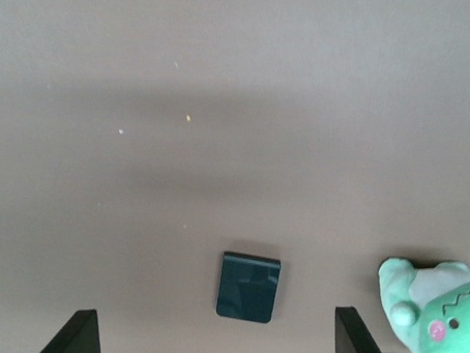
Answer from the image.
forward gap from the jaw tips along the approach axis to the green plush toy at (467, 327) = 15 cm
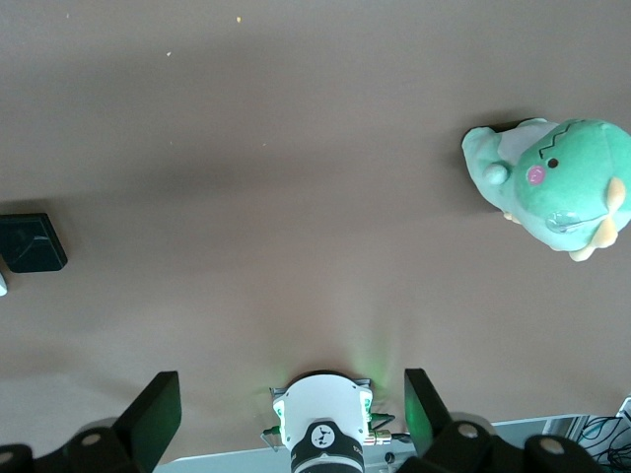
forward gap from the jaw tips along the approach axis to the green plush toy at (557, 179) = 17 cm
